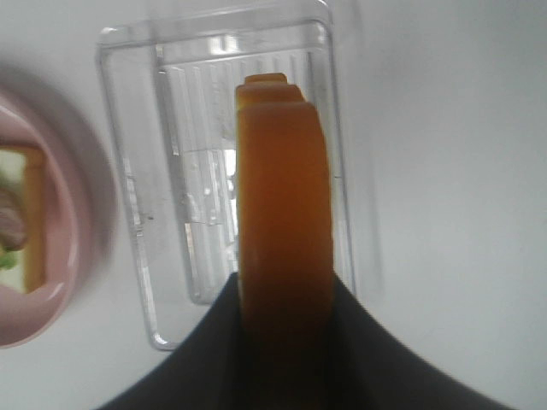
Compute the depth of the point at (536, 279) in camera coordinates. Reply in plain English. About 0.271 metres.
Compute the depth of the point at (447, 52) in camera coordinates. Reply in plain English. About 0.254 metres.
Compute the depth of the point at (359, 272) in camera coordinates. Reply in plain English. About 0.292 metres.
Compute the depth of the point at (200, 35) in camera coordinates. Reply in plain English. About 0.278 metres.
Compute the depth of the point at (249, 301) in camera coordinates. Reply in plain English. About 0.083 metres.
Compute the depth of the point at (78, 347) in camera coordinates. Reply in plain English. About 0.349 metres.
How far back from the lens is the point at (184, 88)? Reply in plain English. Roughly 0.287 metres.
